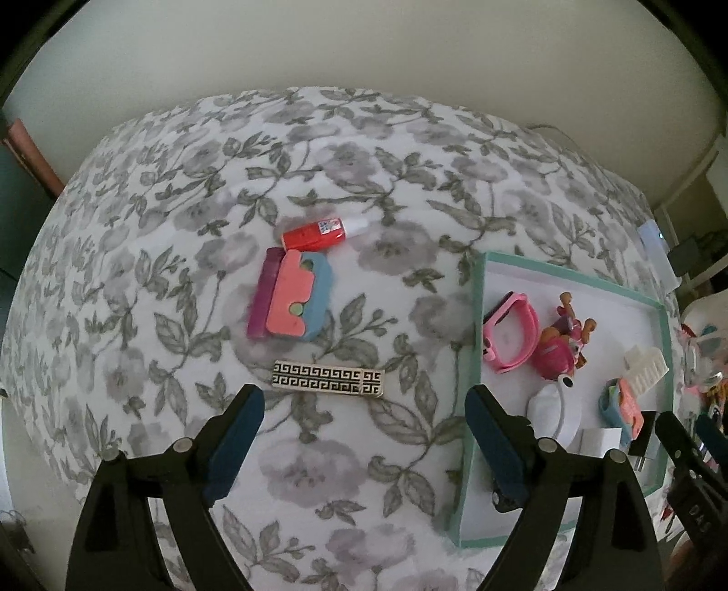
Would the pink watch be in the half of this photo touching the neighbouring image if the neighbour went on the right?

yes

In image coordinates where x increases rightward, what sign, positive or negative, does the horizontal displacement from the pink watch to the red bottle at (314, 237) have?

negative

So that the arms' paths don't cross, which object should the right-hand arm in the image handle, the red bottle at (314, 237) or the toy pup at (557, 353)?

the toy pup

